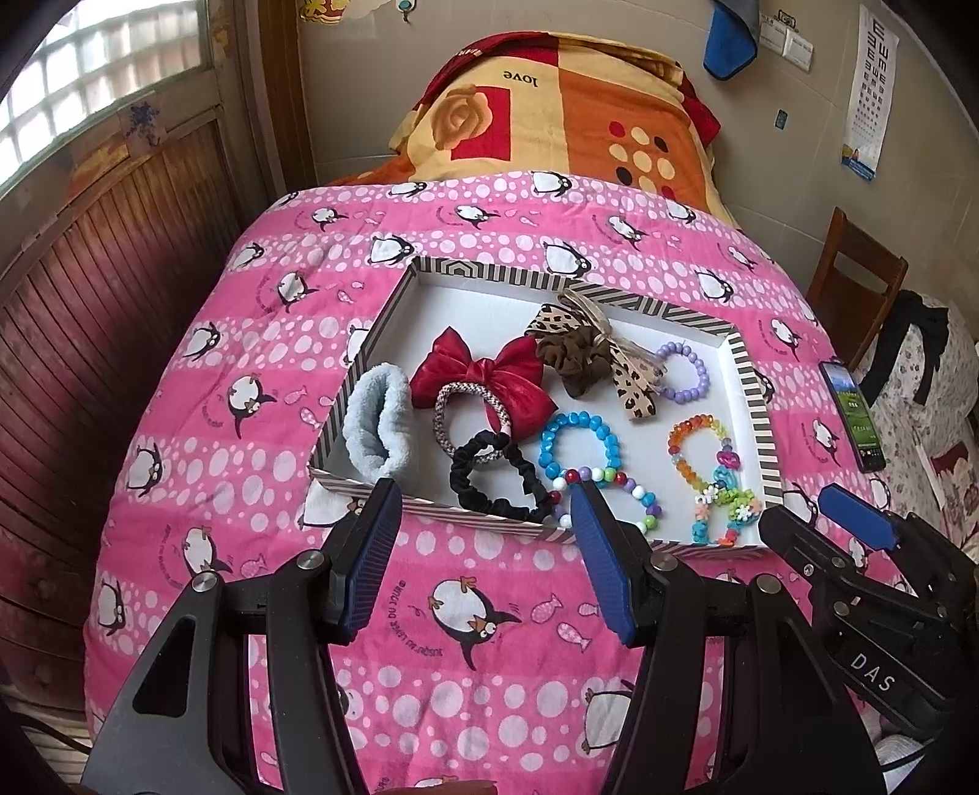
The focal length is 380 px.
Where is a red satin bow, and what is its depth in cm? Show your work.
Location: (514, 377)
Endpoints: (426, 357), (549, 397)
Size in pixels = √((549 - 426)² + (397 - 357)²) = 129 px
Real size ≈ 9.9 cm
Depth = focal length × real size / size in pixels = 380 × 9.9 / 129 = 29.2 cm
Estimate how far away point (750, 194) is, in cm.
62.9
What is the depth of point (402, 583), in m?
0.207
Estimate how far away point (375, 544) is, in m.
0.091
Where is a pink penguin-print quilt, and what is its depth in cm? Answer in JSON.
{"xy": [487, 666], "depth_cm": 18.1}
